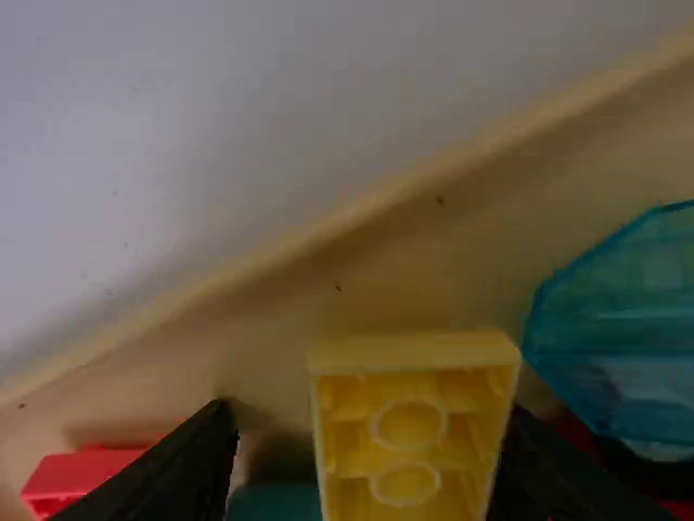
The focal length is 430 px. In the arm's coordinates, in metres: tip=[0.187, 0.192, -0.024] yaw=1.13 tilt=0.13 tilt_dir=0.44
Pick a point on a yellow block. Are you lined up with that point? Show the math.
Yellow block: pixel (407, 434)
Going straight down, the gripper lands at: (358, 418)
Gap right in the image ≈ 0.007 m
Gap up in the image ≈ 0.016 m (measured parallel to the ground, though from here the point appears below the landing spot)
Image right, in the arm's axes = (cos(yaw), sin(yaw)) = (cos(1.13), sin(1.13)) = (0.427, 0.904)
Image up, in the arm's axes = (-sin(yaw), cos(yaw)) = (-0.904, 0.427)
Move = gap right × image right + gap up × image up = 0.007 × (0.427, 0.904) + 0.016 × (-0.904, 0.427) = (-0.011, 0.013) m
Goal = tip + move = (0.187, 0.192) + (-0.011, 0.013) = (0.176, 0.205) m
Length of the move = √((-0.011)² + 0.013²) = 0.017 m
Lined up (within 0.02 m)? 0.017 < 0.02, so yes
